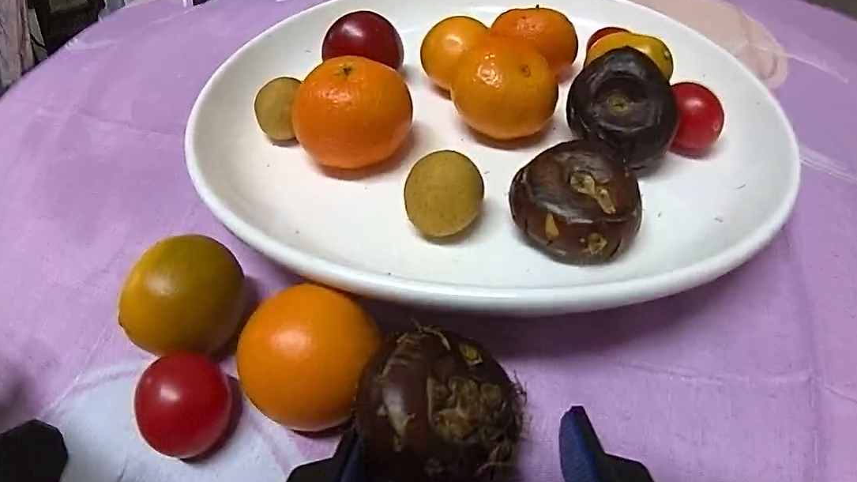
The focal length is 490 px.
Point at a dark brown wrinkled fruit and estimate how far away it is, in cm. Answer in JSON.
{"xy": [435, 407], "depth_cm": 10.0}
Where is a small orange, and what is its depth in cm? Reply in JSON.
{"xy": [505, 89], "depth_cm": 17.0}
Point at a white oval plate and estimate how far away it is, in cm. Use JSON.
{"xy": [712, 210], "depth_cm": 16.4}
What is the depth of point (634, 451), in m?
0.122
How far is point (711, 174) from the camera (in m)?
0.179
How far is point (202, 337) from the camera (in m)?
0.124
